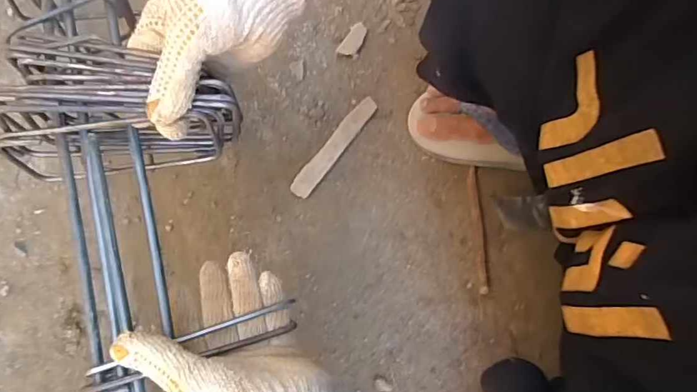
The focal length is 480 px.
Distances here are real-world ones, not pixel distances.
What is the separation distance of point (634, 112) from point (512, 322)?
1.213 feet

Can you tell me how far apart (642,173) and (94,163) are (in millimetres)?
330

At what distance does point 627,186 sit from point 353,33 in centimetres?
42.6

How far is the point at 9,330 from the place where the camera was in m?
0.49

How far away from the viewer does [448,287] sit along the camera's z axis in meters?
0.54

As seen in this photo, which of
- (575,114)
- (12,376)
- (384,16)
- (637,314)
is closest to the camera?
(637,314)

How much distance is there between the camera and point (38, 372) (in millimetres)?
486

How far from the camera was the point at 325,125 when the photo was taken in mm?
572

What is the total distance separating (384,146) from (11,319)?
1.505 ft

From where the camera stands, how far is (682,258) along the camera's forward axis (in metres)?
0.20

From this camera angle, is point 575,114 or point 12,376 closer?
point 575,114

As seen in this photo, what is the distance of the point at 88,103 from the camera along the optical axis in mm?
308

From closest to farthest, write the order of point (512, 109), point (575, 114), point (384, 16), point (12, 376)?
point (575, 114)
point (512, 109)
point (12, 376)
point (384, 16)

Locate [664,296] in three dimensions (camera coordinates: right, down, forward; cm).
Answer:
(12.5, 4.0, 20.3)

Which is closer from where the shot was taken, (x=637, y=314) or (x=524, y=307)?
(x=637, y=314)

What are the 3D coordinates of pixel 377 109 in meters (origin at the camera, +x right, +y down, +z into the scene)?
(0.033, -0.103, 0.572)

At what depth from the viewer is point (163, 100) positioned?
0.30 metres

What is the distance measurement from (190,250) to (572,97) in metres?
0.42

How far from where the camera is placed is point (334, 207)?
55.0 centimetres

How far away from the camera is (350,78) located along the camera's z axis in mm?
594

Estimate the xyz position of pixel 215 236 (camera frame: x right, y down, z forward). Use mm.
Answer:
(-155, 46, 543)

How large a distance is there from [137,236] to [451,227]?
0.36 meters

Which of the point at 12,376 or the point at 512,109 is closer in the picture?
the point at 512,109
